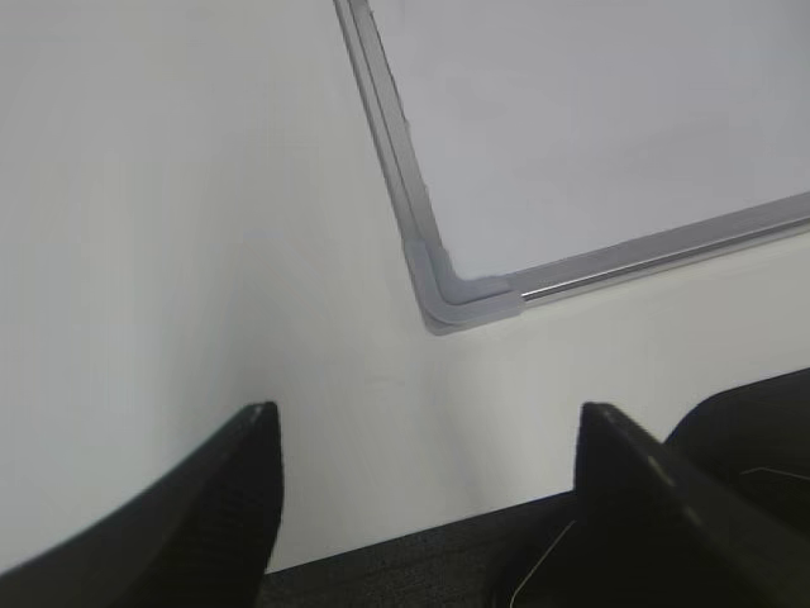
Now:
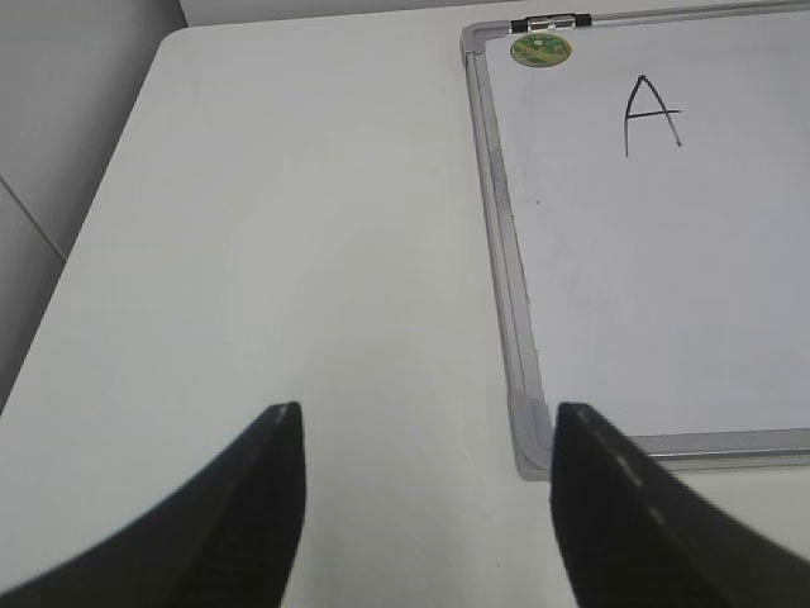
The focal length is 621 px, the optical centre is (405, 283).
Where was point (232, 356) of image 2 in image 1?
[68, 266]
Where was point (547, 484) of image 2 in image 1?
[457, 334]
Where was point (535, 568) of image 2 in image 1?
[457, 424]
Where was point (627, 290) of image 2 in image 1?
[517, 86]
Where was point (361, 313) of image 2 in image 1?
[212, 178]
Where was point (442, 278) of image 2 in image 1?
[300, 112]
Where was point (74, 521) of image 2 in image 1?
out of view
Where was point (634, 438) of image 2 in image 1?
[542, 264]
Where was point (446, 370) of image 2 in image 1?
[327, 229]
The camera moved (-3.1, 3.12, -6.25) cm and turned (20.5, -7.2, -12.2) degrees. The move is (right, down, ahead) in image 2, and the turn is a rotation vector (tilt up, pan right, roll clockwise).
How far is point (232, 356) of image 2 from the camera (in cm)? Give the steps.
In image 1: (68, 266)
Lens distortion: small
Corrected for the turn = (68, 266) rotated by (-20.5, 7.2, 12.2) degrees = (141, 425)
Parallax in x = 141 - 232 = -91 px
Pixels from centre = 141 - 405 = -264 px
Depth = (focal length * move right - pixels from centre * move ahead) / parallax = (621 * (-3.1) - (-264) * (-6.25)) / (-91) = (-1925.1 - 1650) / (-91) = -3575.1 / (-91) = 39.3 cm
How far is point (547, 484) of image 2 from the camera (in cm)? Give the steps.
In image 1: (457, 334)
Lens distortion: small
Corrected for the turn = (457, 334) rotated by (-20.5, 7.2, 12.2) degrees = (508, 598)
Parallax in y = 598 - 484 = 114 px
Pixels from centre = 598 - 283 = 315 px
Depth = (focal length * move down - pixels from centre * move ahead) / parallax = (621 * 3.12 - 315 * (-6.25)) / 114 = (1937.52 - (-1968.75)) / 114 = 3906.27 / 114 = 34.3 cm
